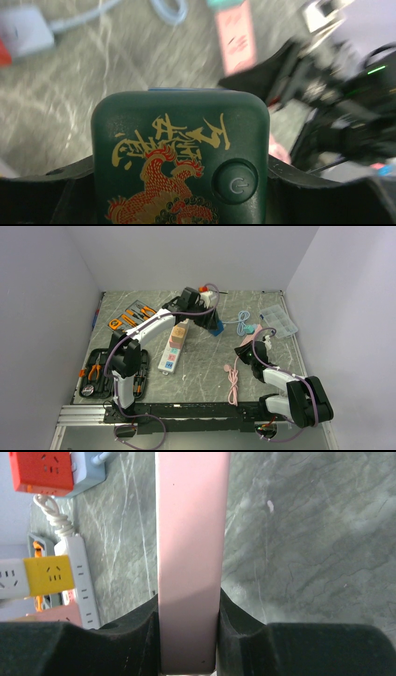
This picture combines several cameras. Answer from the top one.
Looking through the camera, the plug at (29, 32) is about 0.238 meters away.
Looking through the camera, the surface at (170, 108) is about 0.064 meters away.
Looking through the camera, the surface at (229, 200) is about 0.063 meters away.
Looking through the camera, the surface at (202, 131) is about 0.063 meters away.
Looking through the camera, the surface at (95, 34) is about 0.271 meters away.
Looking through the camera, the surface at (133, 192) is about 0.063 meters away.
